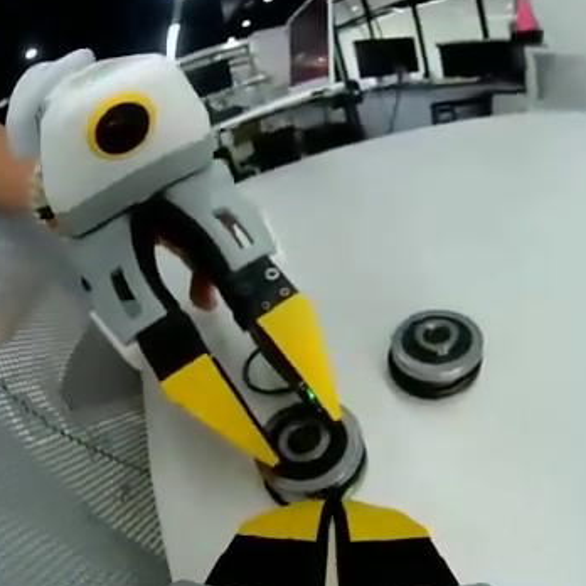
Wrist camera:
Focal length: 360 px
The wheel is roughly 41 millimeters across.
The camera sees the wheel at a depth of 146 millimeters.
